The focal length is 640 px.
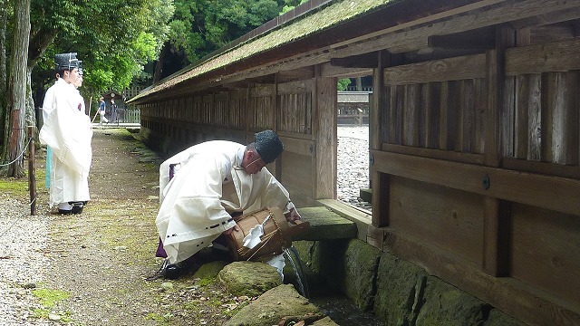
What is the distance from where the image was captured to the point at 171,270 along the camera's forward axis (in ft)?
20.7

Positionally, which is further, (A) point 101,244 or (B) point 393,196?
(A) point 101,244

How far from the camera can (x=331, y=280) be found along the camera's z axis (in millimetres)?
7668

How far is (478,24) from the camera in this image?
4141 millimetres

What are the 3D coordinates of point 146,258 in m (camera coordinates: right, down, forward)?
(-1.67, 1.11, 7.39)

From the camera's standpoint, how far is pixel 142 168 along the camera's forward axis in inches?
762

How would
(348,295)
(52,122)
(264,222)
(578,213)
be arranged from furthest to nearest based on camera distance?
(52,122) → (348,295) → (264,222) → (578,213)

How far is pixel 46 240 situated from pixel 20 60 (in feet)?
27.3

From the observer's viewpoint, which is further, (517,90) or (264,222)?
(264,222)

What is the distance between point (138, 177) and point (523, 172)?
46.0 feet

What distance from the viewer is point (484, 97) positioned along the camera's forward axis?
464cm

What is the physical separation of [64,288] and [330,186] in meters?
3.72

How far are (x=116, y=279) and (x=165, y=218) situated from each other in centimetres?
90

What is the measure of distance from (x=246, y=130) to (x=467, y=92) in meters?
7.46

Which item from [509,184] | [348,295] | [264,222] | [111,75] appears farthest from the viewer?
[111,75]

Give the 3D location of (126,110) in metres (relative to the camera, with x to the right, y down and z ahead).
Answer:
(-15.25, -4.86, 59.41)

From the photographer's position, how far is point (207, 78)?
12.1 m

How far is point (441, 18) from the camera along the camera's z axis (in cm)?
435

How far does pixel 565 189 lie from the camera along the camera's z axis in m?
3.74

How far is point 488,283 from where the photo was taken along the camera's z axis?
15.1 ft

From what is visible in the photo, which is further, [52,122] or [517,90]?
[52,122]

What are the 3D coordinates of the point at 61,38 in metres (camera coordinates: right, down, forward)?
(-8.98, -4.89, 25.00)

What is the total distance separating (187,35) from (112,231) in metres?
37.9
